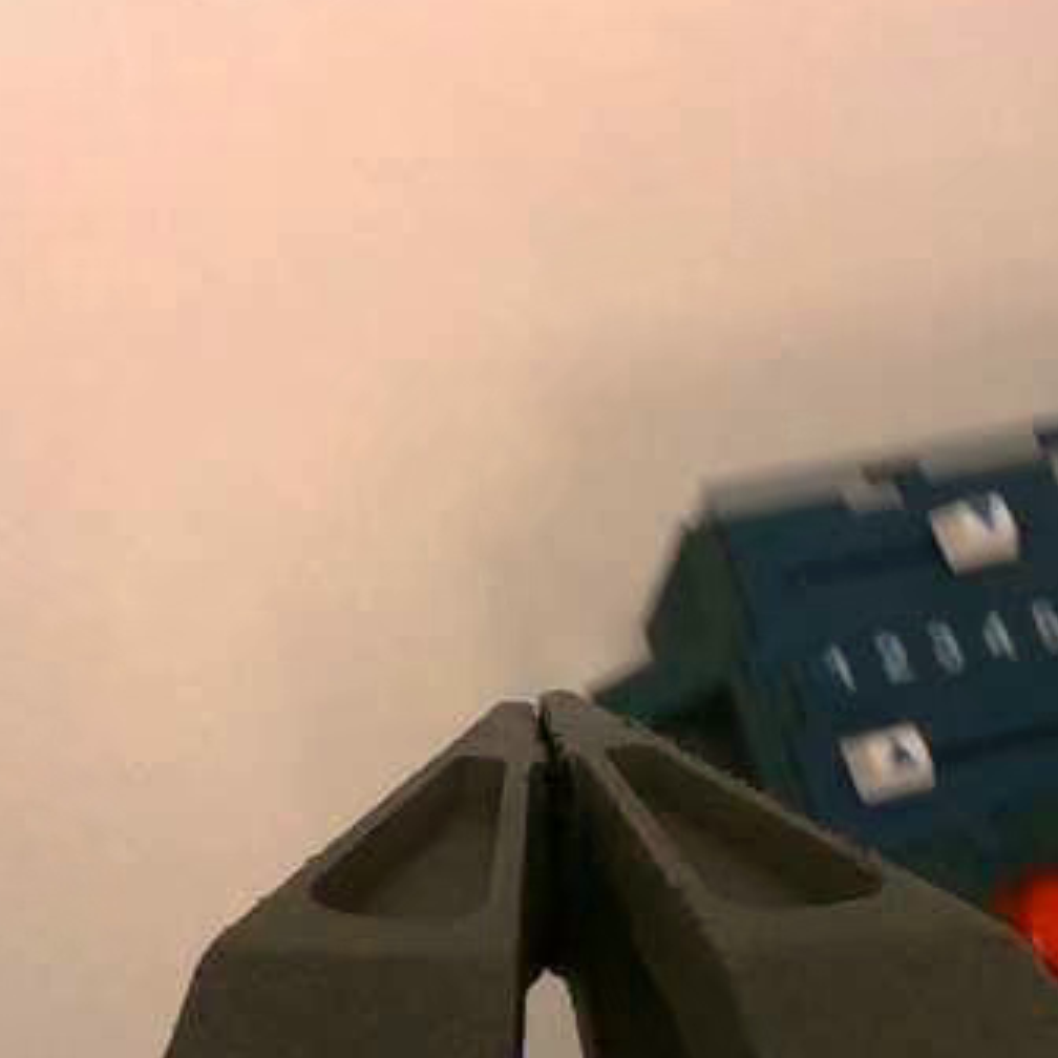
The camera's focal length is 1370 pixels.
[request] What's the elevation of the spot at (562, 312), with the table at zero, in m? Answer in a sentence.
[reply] It's 0.000 meters up.
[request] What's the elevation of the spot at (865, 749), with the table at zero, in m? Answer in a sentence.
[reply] It's 0.095 meters up.
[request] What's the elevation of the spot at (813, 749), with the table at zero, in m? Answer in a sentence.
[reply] Its height is 0.087 meters.
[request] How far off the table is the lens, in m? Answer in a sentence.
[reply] It's 0.427 meters up.
